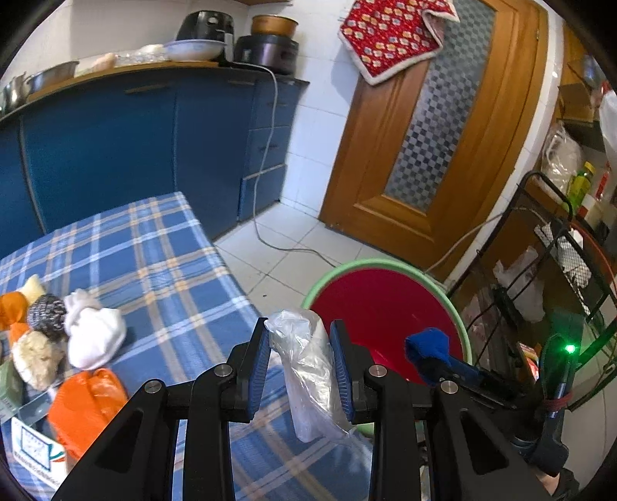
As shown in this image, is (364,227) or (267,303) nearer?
(267,303)

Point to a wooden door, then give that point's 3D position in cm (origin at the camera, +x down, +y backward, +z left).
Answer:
(436, 127), at (-62.9, -84.3, -61.7)

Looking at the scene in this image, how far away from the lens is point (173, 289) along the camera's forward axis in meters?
0.224

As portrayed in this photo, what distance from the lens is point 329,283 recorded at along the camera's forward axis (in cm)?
32.1

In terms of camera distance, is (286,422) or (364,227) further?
(364,227)

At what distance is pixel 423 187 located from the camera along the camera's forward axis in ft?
3.414

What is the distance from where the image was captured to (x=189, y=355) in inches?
7.02

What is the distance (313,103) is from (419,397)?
134.1 cm

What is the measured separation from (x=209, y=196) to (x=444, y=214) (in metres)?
1.125

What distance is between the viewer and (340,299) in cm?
36.6

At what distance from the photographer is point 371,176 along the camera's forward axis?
1.109 meters

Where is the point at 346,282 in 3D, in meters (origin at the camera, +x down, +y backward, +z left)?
(0.027, -0.343, -0.063)

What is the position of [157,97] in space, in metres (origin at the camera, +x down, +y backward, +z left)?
(-0.458, -0.442, 0.402)

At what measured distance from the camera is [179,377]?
0.530 feet

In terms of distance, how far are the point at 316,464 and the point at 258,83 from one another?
109.4 centimetres

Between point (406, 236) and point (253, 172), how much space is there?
0.866 m

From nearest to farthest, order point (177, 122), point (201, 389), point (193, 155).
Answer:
1. point (201, 389)
2. point (177, 122)
3. point (193, 155)

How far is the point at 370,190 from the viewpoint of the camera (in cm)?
115.6
